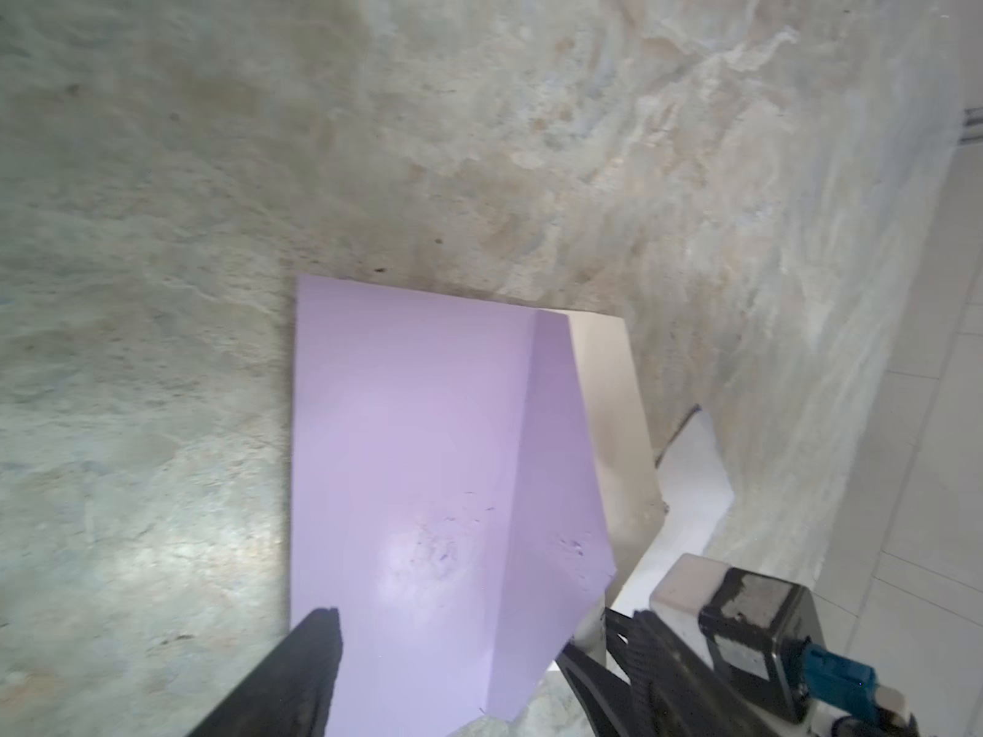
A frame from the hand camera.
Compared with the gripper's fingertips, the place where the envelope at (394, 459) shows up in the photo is higher.
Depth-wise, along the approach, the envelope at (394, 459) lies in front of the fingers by 3.4 inches.
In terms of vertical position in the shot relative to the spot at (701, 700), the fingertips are further up.
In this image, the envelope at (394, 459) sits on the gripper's left.
